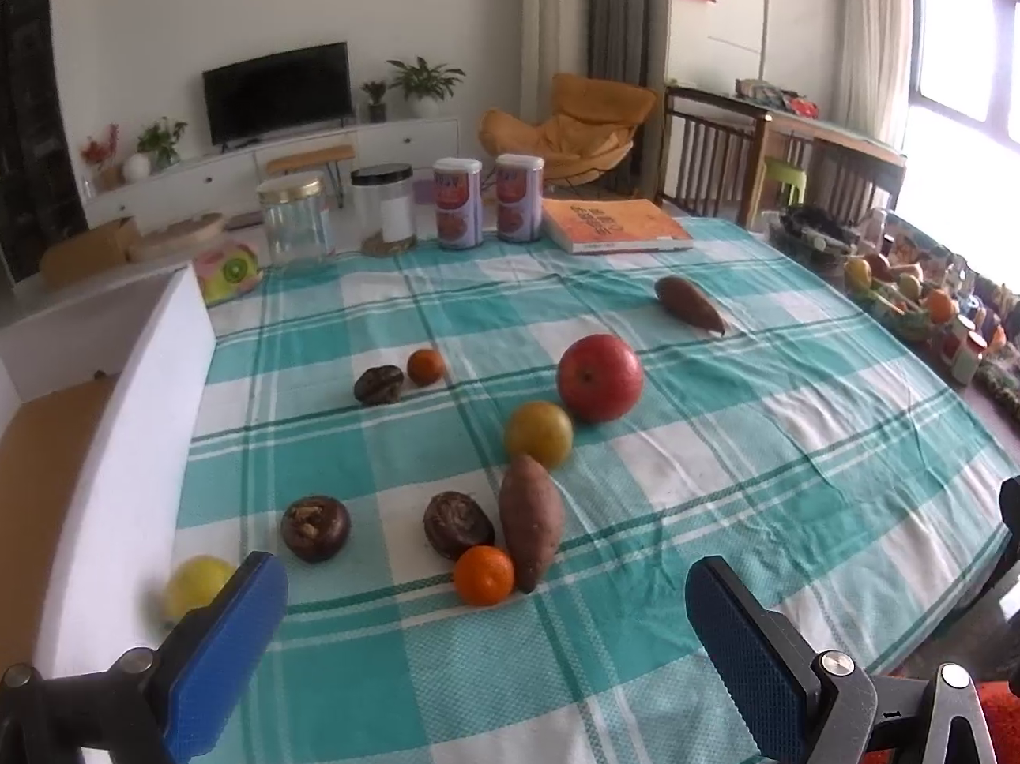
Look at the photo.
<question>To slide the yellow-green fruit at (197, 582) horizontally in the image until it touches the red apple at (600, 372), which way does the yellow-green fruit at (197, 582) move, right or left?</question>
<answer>right</answer>
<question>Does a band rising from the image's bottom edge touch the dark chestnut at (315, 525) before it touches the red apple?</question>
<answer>yes</answer>
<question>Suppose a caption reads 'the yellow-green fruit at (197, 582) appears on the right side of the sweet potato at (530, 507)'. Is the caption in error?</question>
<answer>yes</answer>
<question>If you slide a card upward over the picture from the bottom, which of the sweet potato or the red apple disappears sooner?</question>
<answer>the sweet potato</answer>
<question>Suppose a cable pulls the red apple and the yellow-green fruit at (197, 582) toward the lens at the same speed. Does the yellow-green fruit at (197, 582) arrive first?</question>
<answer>yes</answer>
